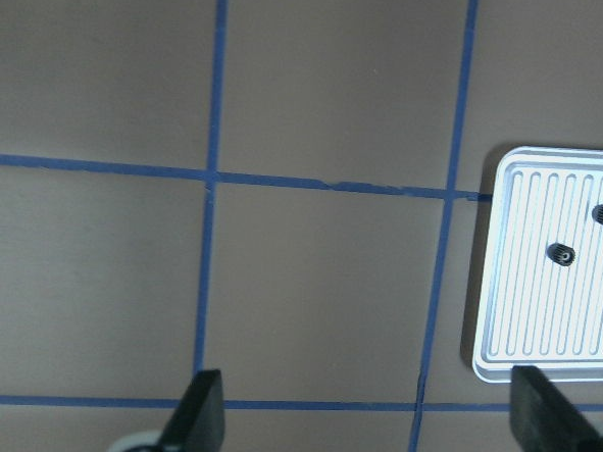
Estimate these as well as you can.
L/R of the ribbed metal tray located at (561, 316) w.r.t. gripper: right
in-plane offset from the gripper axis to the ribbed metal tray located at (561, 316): 23 cm to the right; 9 cm down
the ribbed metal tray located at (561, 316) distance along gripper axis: 33 cm
